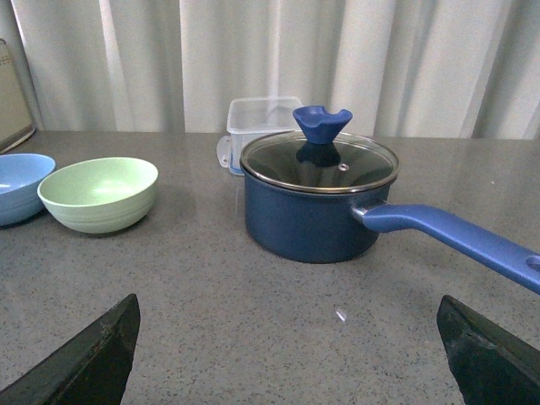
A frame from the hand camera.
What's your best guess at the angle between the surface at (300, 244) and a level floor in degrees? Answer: 88
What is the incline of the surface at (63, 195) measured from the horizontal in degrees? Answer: 62
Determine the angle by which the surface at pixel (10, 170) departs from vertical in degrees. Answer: 28
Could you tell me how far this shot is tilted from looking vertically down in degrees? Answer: 62
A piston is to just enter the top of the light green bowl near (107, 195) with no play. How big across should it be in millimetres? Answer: 128
